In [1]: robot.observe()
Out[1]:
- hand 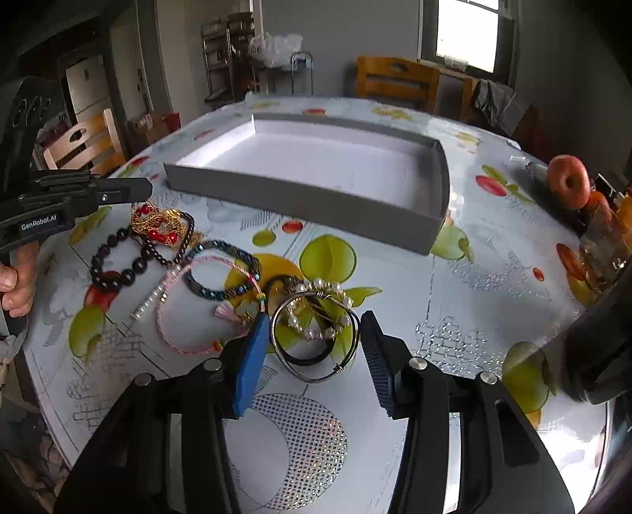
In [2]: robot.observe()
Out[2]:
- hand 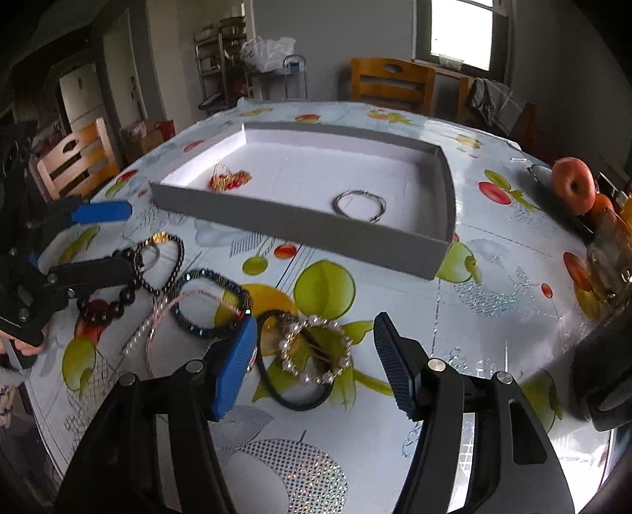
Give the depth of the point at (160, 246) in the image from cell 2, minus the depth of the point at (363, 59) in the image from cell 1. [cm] -67.7 cm.
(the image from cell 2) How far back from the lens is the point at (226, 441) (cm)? 9.5 cm.
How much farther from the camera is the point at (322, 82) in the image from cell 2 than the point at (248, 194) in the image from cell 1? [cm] 87.4 cm.
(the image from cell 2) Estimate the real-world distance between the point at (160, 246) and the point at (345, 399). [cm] 20.1 cm.
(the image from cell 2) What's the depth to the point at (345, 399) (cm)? 11.2 cm.
